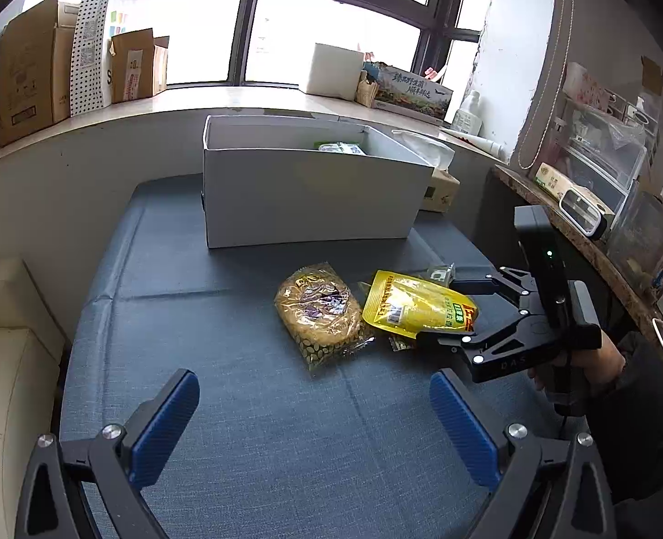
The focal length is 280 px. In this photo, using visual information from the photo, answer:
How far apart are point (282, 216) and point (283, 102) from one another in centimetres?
36.3

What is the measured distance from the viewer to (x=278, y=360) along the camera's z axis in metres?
0.221

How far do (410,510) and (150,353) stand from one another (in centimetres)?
24.3

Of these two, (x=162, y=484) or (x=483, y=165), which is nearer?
(x=162, y=484)

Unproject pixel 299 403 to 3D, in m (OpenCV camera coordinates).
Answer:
(-0.024, 0.102, 0.196)

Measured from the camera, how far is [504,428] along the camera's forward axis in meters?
0.065

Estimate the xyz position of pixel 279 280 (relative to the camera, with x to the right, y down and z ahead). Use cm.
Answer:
(-5.5, 1.1, 29.3)

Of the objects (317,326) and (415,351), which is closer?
(317,326)

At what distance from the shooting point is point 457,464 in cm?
17.3

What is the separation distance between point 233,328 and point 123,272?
6.06 inches

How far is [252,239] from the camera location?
0.324 metres

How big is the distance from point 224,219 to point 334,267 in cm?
13.8

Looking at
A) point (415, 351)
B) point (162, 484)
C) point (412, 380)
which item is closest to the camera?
point (162, 484)

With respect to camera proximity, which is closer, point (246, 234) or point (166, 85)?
point (246, 234)

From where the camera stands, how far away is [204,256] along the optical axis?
298 millimetres

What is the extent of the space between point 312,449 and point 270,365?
0.253 ft

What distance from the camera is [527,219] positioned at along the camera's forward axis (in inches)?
6.66

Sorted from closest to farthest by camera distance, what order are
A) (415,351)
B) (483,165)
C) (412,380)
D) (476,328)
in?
1. (412,380)
2. (415,351)
3. (476,328)
4. (483,165)

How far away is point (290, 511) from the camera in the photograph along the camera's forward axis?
0.428 ft

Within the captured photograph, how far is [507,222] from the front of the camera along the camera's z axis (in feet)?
2.787

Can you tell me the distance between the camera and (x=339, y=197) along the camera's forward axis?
32.8 cm

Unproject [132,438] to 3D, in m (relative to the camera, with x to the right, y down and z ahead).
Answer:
(-0.058, 0.048, 0.055)

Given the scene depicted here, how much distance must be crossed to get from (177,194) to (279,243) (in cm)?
21.1
